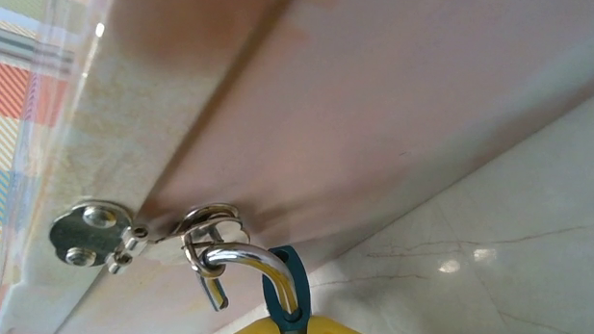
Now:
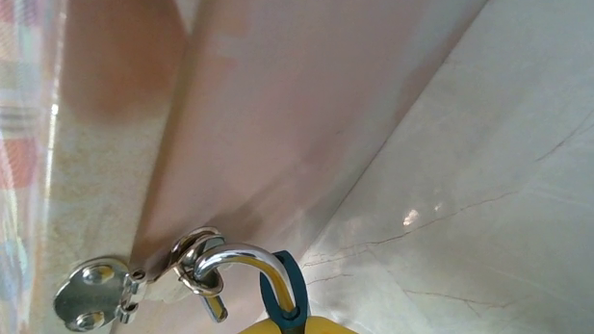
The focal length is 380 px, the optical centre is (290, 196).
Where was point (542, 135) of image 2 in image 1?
out of view
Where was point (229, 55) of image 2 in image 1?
moved
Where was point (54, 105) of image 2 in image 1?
moved
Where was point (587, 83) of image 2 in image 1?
out of view
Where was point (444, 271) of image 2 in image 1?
[570, 299]
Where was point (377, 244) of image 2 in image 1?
[477, 246]
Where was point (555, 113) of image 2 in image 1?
out of view
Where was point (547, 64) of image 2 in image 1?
out of view
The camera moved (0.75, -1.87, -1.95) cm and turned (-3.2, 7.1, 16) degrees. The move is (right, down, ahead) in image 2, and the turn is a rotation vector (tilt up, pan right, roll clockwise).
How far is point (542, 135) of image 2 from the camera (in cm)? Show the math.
Same point in image 1: out of view, so can't triangulate
Estimated depth ≈ 8.1 cm
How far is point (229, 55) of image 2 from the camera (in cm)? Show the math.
Same point in image 1: it moved, so can't triangulate
Estimated depth ≈ 5.0 cm
